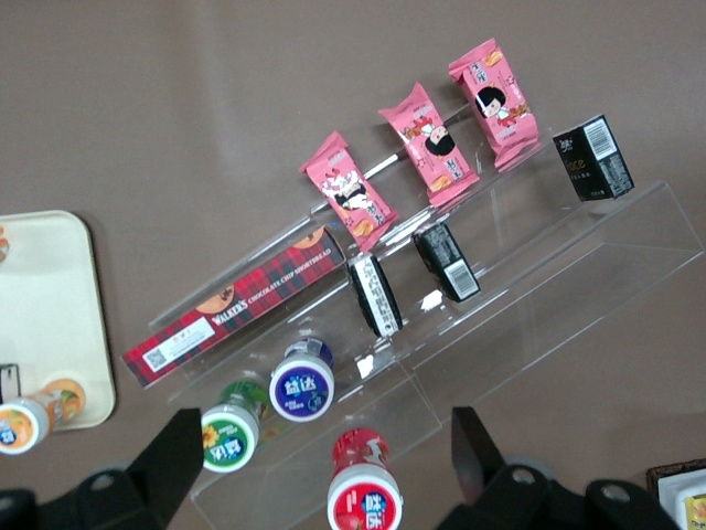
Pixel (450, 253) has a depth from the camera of 38 cm.
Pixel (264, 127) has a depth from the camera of 51 cm.
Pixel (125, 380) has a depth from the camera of 53 cm.
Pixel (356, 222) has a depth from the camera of 46 cm.
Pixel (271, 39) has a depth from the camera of 50 cm.
